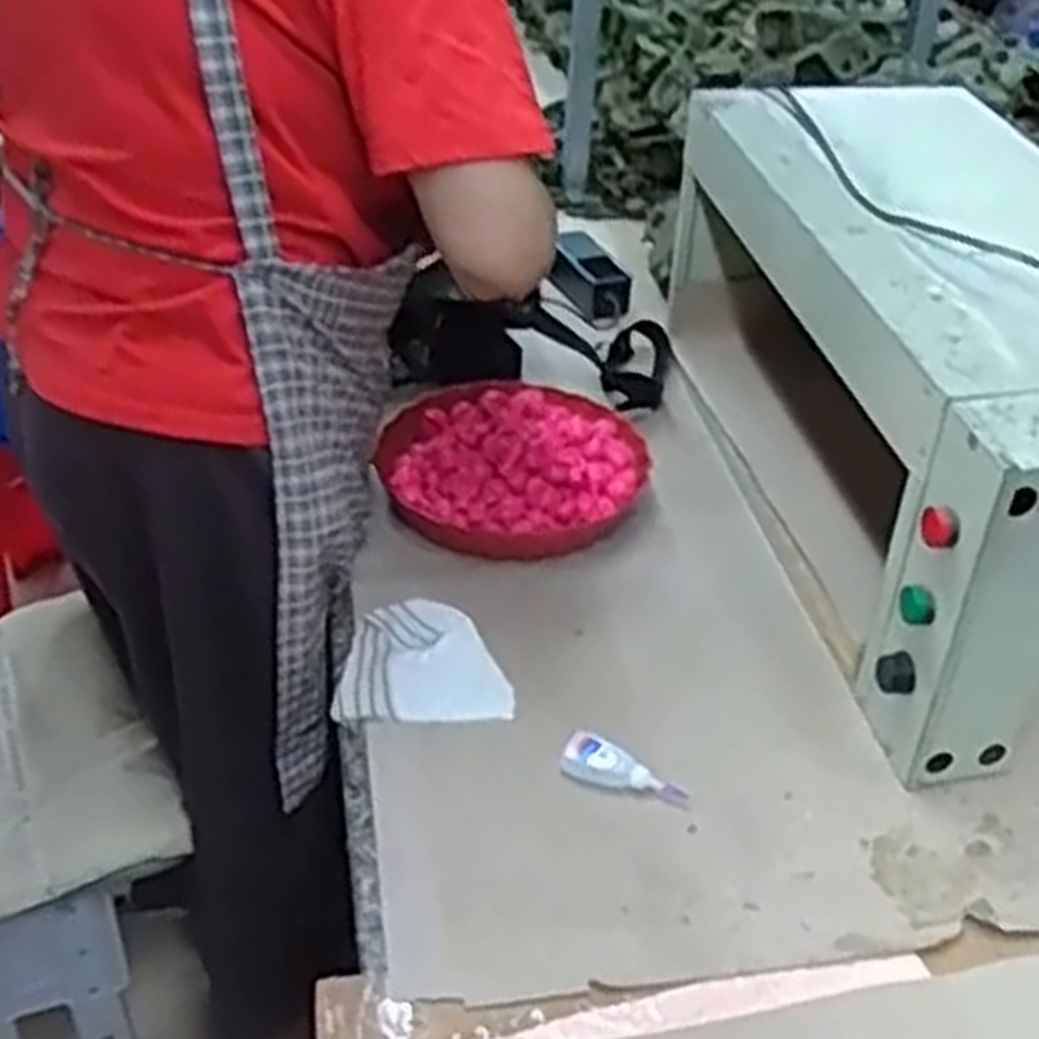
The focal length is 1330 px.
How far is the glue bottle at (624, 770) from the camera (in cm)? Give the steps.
Endpoints: (564, 745), (688, 807)
Real size ≈ 10.0 cm
Size in the image = √((688 − 564)² + (807 − 745)²) = 139 px
Distance = focal length × real size / size in the image = 1330 × 10.0 / 139 = 95.7 cm
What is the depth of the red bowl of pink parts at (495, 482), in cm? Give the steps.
Endpoints: (373, 463), (651, 463)
Real size ≈ 25.6 cm
Size in the image = 651 − 373 = 278 px
Distance = focal length × real size / size in the image = 1330 × 25.6 / 278 = 122.5 cm
